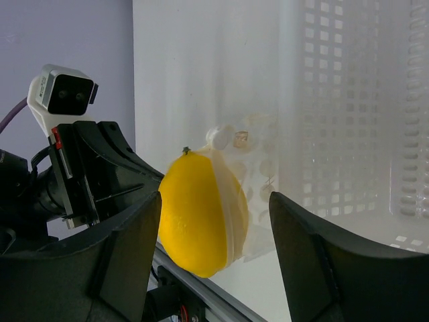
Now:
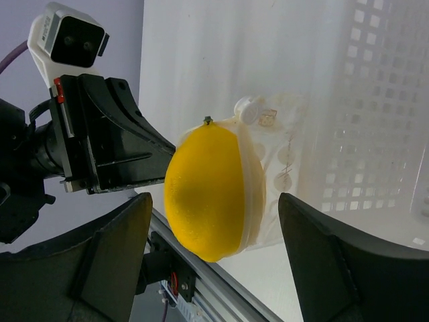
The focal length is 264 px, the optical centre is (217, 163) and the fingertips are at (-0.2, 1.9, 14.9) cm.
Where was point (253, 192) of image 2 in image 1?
[231, 209]
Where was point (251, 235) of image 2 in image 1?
[236, 246]
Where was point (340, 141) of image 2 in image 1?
[312, 154]
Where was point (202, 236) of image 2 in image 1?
[193, 252]
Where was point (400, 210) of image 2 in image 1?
[380, 211]
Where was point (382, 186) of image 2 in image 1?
[359, 190]
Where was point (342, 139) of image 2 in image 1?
[313, 152]
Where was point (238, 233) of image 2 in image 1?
[224, 247]
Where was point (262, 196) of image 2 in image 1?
[240, 211]
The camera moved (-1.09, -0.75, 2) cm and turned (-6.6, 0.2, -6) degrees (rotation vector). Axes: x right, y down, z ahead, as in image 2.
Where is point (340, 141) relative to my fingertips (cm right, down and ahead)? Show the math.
Match in image 1: (312, 154)
Lens distortion: small
Without the rotation = (312, 154) rotated by (6.6, -0.2, 6) degrees = (314, 133)
Shift in x = 314 − 340 = -26 px
Pixels from centre = 314 − 217 = 97 px
Depth = (focal length × move right − pixels from centre × move ahead) ÷ shift = (264 × (-1.09) − 97 × 2) ÷ (-26) = (-287.76 − 194) ÷ (-26) = -481.76 ÷ (-26) = 18.5 cm
Right of the camera ≈ 8.8 cm
Down from the camera ≈ -1.6 cm
Offset = (right, down, depth) − fingertips = (8.8, -1.6, 18.5) − (-0.2, 1.9, 14.9) = (9.0, -3.5, 3.6) cm
Would closing now pinch that exact spot? no
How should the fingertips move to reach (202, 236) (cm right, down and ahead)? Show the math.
Match in image 1: (193, 252)
Lens distortion: small
Without the rotation = (193, 252) rotated by (6.6, -0.2, 6) degrees = (185, 216)
Shift in y = 216 − 236 = -20 px
Pixels from centre = 216 − 163 = 53 px
Depth = (focal length × move down − pixels from centre × move ahead) ÷ shift = (264 × (-0.75) − 53 × 2) ÷ (-20) = (-198 − 106) ÷ (-20) = -304 ÷ (-20) = 15.2 cm
Right of the camera = (x − centre x) × depth ÷ focal length = (202 − 217) × 15.2 ÷ 264 = -0.9 cm
Down from the camera = (y − centre y) × depth ÷ focal length = (236 − 163) × 15.2 ÷ 264 = 4.2 cm
Offset = (right, down, depth) − fingertips = (-0.9, 4.2, 15.2) − (-0.2, 1.9, 14.9) = (-0.7, 2.3, 0.3) cm
Would closing now pinch that exact spot? maybe
